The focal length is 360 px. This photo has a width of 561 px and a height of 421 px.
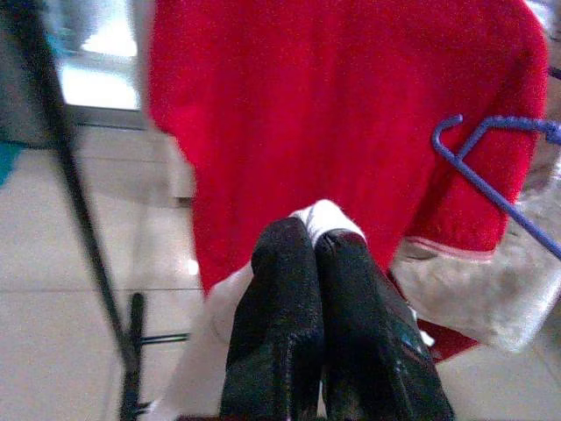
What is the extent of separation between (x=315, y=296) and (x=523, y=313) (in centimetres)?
52.2

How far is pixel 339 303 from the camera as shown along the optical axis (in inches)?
2.62

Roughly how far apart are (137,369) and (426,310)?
60.3 cm

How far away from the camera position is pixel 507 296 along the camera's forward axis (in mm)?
466

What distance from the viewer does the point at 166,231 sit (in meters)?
1.029

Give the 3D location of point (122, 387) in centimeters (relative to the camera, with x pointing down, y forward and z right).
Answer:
(37.1, 74.1, -33.9)

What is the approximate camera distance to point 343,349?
62 millimetres

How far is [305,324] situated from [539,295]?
19.80 inches

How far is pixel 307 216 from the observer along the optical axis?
10.0 centimetres

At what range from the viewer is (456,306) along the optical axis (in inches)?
20.06

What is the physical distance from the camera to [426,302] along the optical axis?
53.3cm

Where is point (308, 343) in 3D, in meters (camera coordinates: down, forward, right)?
(0.022, 0.059, 0.004)

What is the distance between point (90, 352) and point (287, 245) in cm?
86.7

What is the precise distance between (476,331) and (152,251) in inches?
30.98

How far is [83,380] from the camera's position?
2.397 feet

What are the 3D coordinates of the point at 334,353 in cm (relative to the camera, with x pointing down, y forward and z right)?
(2.6, 6.4, 0.9)

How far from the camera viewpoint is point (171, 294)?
0.895m
